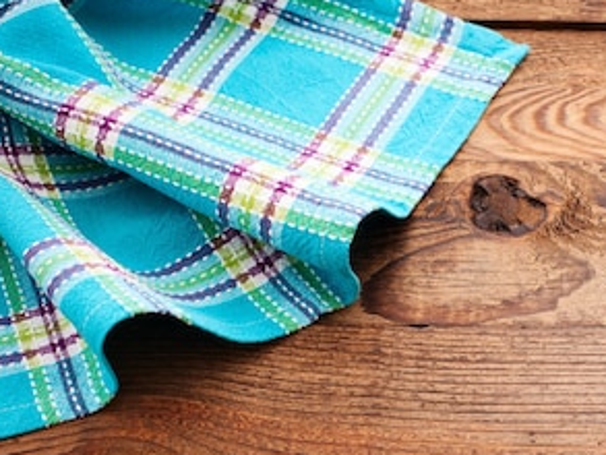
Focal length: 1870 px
Report the point-to-point distance between the surface at (77,269) and the surface at (489,189). I need it in inches. Round it.
6 in.
Need depth of the surface at (489,189) from the camera. I need it in inches. Round it.
24 in.
Could you estimate how far the dark wood knot seen at (505,205) is from the camera? I need it in inches. Round it.
24 in.
depth of the surface at (77,269)
I need it in inches. Round it.
22 in.
The surface at (557,92) and the dark wood knot seen at (505,205): distance? I need it in inches. Round it.
2 in.
Say the depth of the surface at (102,7). I need it in inches. Round it.
25 in.
